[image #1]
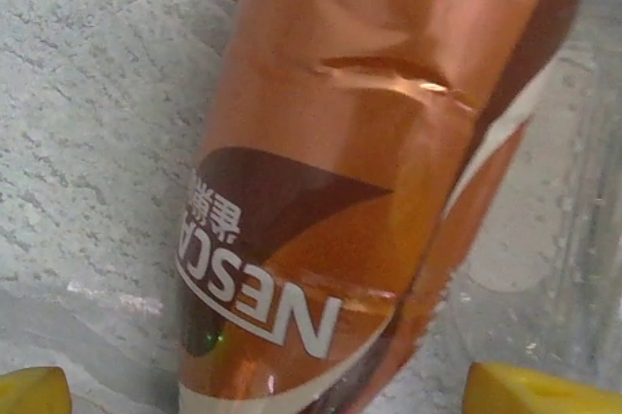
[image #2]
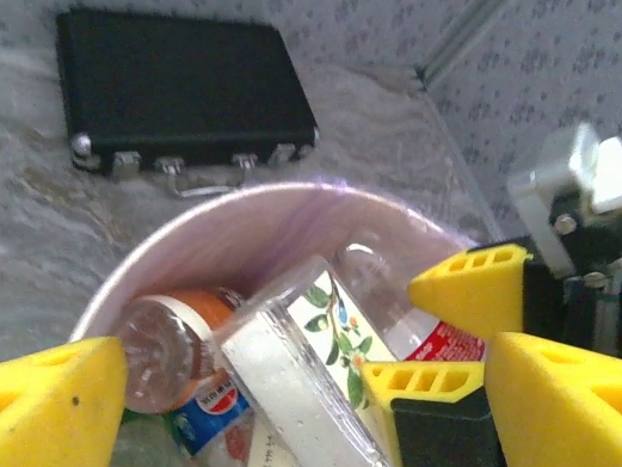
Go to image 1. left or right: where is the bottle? right
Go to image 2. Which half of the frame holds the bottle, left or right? left
